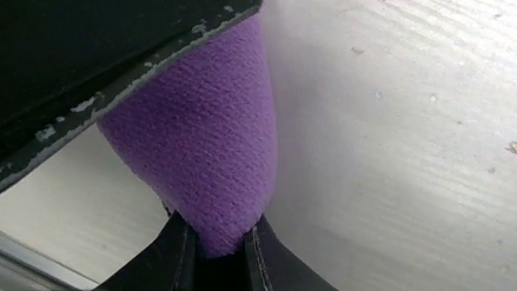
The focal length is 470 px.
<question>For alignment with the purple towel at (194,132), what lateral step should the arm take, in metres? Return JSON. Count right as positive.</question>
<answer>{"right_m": -0.006}</answer>
